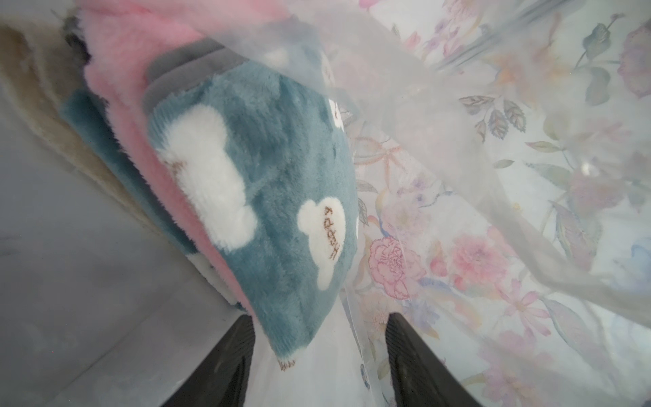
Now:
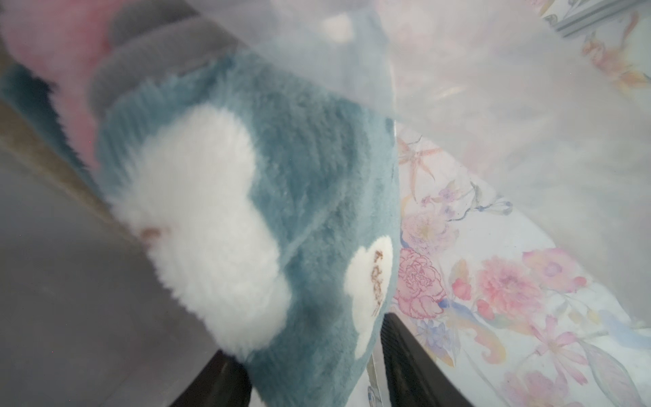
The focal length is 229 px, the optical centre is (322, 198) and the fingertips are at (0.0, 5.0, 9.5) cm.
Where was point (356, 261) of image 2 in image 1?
[307, 209]
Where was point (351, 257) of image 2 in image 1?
[301, 204]
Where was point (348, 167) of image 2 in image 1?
[289, 140]
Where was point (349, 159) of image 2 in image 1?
[289, 135]
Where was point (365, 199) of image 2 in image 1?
[308, 166]
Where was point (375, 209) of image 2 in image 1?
[320, 175]
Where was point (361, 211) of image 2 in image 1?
[306, 173]
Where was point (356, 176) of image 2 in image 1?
[296, 147]
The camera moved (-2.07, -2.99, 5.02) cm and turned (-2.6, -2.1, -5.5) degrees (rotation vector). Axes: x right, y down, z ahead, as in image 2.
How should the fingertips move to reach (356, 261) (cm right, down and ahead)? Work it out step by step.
Same point in image 1: (307, 209)
Lens distortion: small
Without the rotation = (307, 209) rotated by (2.6, 2.1, 5.5) degrees = (315, 198)
Shift in y = 198 − 261 = -63 px
Pixels from centre = 198 − 198 = 0 px
Depth = (focal length × move down − pixels from centre × move ahead) ÷ shift = (229 × (-2.99) − 0 × 5.02) ÷ (-63) = (-684.71 − 0) ÷ (-63) = -684.71 ÷ (-63) = 10.9 cm
Right of the camera ≈ 1.6 cm
Down from the camera ≈ 2.8 cm
From the fingertips = (right, down, depth) − fingertips = (1.6, 2.8, 10.9) − (0.0, 5.0, 9.5) = (1.6, -2.2, 1.4) cm
Would the fingertips close on that exact spot? no
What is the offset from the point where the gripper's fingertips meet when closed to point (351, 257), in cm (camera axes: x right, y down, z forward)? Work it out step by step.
Same point in image 1: (301, 204)
Lens distortion: small
Without the rotation = (301, 204) rotated by (2.6, 2.1, 5.5) degrees = (309, 192)
Shift in y = 192 − 257 = -65 px
Pixels from centre = 192 − 198 = -6 px
Depth = (focal length × move down − pixels from centre × move ahead) ÷ shift = (229 × (-2.99) − (-6) × 5.02) ÷ (-65) = (-684.71 − (-30.12)) ÷ (-65) = -654.59 ÷ (-65) = 10.1 cm
Right of the camera ≈ 1.3 cm
Down from the camera ≈ 2.4 cm
From the fingertips = (right, down, depth) − fingertips = (1.3, 2.4, 10.1) − (0.0, 5.0, 9.5) = (1.3, -2.6, 0.6) cm
Would the fingertips close on that exact spot? no
